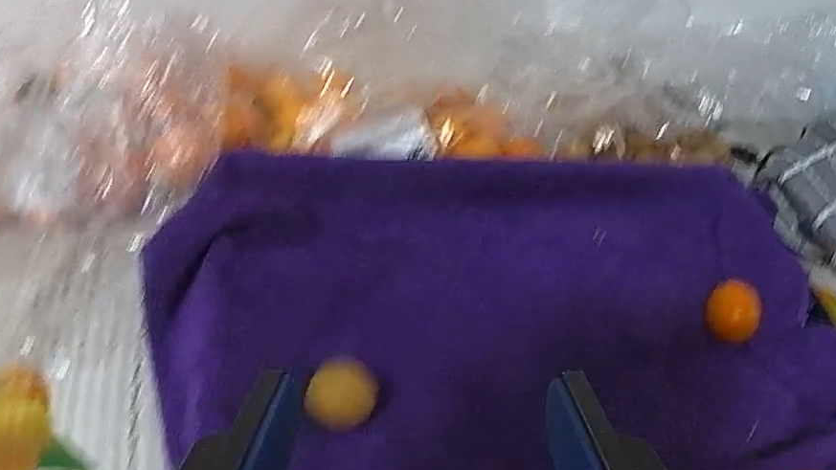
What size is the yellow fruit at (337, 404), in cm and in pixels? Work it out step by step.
Actual span ≈ 2.9 cm
Endpoints: (328, 428), (355, 361)
Apparent span = √((355 − 328)² + (428 − 361)²) = 72 px
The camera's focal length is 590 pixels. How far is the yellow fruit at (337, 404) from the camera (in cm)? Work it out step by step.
Distance from the camera = focal length × actual span ÷ apparent span = 590 × 2.9 ÷ 72 = 23.8 cm
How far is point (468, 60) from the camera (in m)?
0.35
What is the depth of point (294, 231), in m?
0.29
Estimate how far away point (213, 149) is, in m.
0.29
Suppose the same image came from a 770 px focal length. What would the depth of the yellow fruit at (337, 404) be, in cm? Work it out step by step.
Distance from the camera = focal length × actual span ÷ apparent span = 770 × 2.9 ÷ 72 = 31.0 cm
